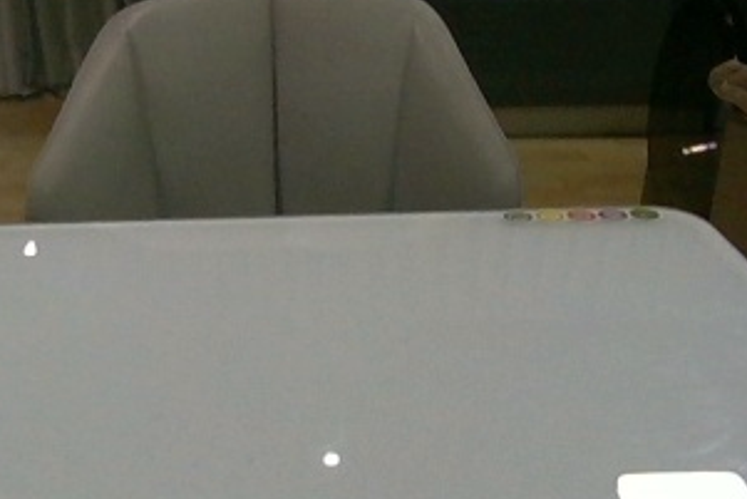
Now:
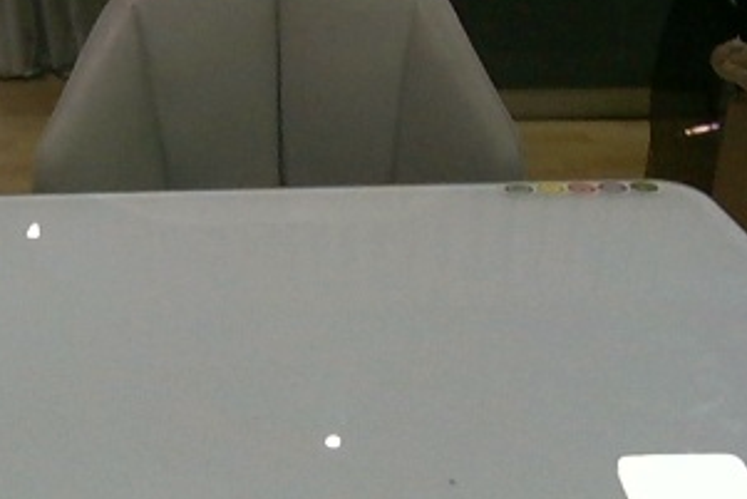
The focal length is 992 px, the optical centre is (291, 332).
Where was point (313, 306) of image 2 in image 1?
[310, 339]
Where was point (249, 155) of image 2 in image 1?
[245, 181]
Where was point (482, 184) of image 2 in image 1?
[481, 211]
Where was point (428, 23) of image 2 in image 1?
[425, 49]
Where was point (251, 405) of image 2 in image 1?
[247, 444]
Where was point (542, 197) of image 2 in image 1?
[541, 224]
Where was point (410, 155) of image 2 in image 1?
[408, 181]
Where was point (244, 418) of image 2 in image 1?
[239, 457]
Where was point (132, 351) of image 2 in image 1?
[126, 387]
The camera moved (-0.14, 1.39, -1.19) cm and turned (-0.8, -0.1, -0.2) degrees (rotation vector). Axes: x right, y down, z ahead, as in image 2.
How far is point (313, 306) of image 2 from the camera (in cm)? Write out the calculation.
In image 1: (310, 339)
Lens distortion: small
Corrected for the turn = (310, 339) rotated by (0.8, 0.1, 0.2) degrees = (312, 325)
Disparity in y = 325 - 306 = 19 px
Pixels from centre = 325 - 332 = -7 px
Depth = (focal length * move down - pixels from centre * move ahead) / disparity = (992 * 1.39 - (-7) * (-1.19)) / 19 = (1378.88 - 8.33) / 19 = 1370.55 / 19 = 72.1 cm
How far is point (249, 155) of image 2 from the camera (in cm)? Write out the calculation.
In image 1: (245, 181)
Lens distortion: small
Corrected for the turn = (245, 181) rotated by (0.8, 0.1, 0.2) degrees = (247, 167)
Disparity in y = 167 - 155 = 12 px
Pixels from centre = 167 - 332 = -165 px
Depth = (focal length * move down - pixels from centre * move ahead) / disparity = (992 * 1.39 - (-165) * (-1.19)) / 12 = (1378.88 - 196.35) / 12 = 1182.53 / 12 = 98.5 cm
